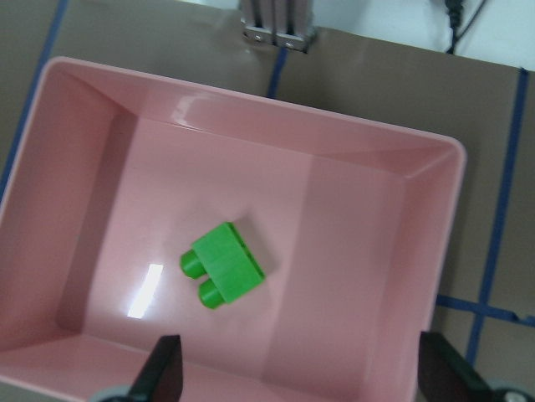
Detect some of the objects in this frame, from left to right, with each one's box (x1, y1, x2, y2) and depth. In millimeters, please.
- pink plastic bin: [0, 58, 465, 402]; 391 mm
- green toy block: [181, 222, 265, 309]; 341 mm

